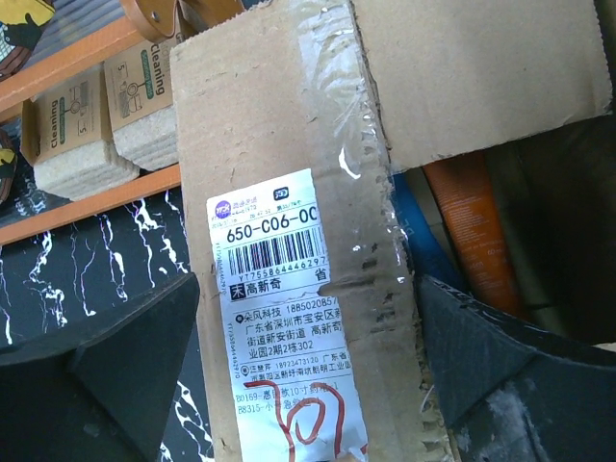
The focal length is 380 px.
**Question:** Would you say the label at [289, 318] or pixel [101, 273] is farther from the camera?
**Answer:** pixel [101, 273]

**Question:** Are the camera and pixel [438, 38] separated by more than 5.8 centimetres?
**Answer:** yes

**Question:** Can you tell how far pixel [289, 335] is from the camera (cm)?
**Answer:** 14.2 centimetres

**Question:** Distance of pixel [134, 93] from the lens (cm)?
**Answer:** 35.1 centimetres

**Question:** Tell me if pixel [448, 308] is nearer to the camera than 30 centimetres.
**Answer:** yes

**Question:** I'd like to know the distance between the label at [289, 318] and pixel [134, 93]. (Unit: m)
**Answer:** 0.309 metres

